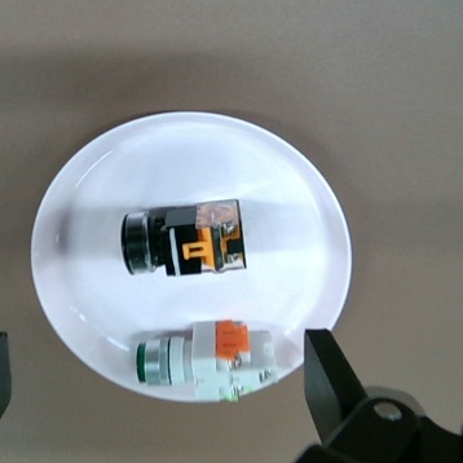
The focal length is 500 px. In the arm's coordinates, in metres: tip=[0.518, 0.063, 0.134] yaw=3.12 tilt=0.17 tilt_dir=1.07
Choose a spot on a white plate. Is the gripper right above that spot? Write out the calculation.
White plate: pixel (176, 158)
Spot straight below the gripper: (183, 209)
Offset right in the image ≈ -0.005 m
Offset up in the image ≈ 0.026 m
Image right, in the arm's axes = (cos(yaw), sin(yaw)) = (cos(3.12), sin(3.12)) = (-1.000, 0.022)
Image up, in the arm's axes = (-sin(yaw), cos(yaw)) = (-0.022, -1.000)
Move = offset right × image right + offset up × image up = -0.005 × (-1.000, 0.022) + 0.026 × (-0.022, -1.000) = (0.004, -0.026) m
Goal = tip + move = (0.518, 0.063) + (0.004, -0.026) = (0.522, 0.037) m
Distance to move = √(0.004² + (-0.026)²) = 0.026 m
Lined up (within 0.02 m)? 0.026 ≥ 0.02, so no
